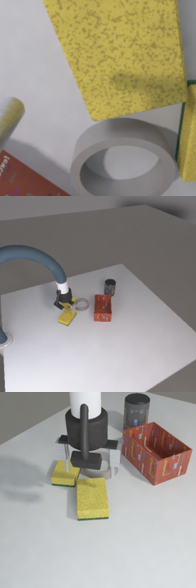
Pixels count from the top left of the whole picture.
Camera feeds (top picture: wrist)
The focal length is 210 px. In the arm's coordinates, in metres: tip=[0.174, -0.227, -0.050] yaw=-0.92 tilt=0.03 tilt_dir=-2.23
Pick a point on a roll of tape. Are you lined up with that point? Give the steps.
Roll of tape: at (126, 187)
Where the gripper would land: (128, 59)
Gap right in the image ≈ 0.008 m
Gap up in the image ≈ -0.153 m
Image right, in the arm's axes = (cos(yaw), sin(yaw)) = (cos(-0.92), sin(-0.92)) = (0.606, -0.796)
Image up, in the arm's axes = (-sin(yaw), cos(yaw)) = (0.796, 0.606)
Move = gap right × image right + gap up × image up = 0.008 × (0.606, -0.796) + (-0.153) × (0.796, 0.606) = (-0.117, -0.099) m
Goal = tip + move = (0.174, -0.227) + (-0.117, -0.099) = (0.057, -0.326) m
Distance to move = √((-0.117)² + (-0.099)²) = 0.153 m
Lined up (within 0.02 m)? 0.153 ≥ 0.02, so no
